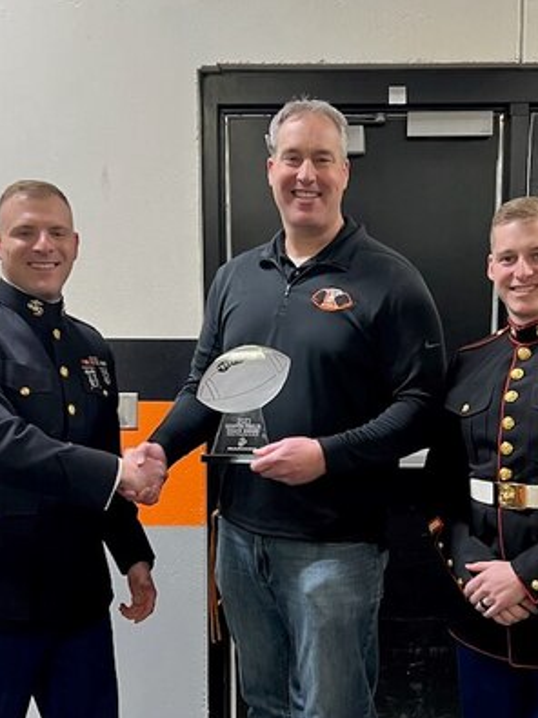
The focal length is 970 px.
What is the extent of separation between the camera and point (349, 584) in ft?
6.16

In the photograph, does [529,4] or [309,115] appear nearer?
[309,115]

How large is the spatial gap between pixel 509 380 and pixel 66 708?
3.61 ft

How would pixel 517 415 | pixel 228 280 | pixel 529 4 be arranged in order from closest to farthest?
pixel 517 415 < pixel 228 280 < pixel 529 4

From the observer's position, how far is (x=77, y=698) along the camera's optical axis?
6.36 ft

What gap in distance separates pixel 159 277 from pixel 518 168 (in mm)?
1111

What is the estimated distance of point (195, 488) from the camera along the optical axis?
2.92m

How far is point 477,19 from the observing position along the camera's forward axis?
2826 millimetres

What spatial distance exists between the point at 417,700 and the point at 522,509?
5.04 feet

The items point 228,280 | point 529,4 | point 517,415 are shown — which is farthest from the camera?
point 529,4

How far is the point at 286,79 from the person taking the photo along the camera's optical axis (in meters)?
2.93

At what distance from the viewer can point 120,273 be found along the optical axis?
9.62 ft

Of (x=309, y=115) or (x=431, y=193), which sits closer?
(x=309, y=115)

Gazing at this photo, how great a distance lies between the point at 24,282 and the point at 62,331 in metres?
0.12

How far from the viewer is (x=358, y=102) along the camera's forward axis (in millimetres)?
2924

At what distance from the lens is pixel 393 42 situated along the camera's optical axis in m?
2.84

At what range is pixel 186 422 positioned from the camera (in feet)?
6.84

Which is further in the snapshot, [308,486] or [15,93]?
[15,93]

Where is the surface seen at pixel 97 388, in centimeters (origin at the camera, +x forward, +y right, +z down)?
(204, -36, 6)

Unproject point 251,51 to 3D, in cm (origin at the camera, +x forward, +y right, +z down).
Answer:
(288, -5, -87)

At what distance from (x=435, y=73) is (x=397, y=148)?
9.1 inches

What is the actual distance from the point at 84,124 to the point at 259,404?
1.39 metres

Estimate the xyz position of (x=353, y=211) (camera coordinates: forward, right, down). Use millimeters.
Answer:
(2994, 258, -438)
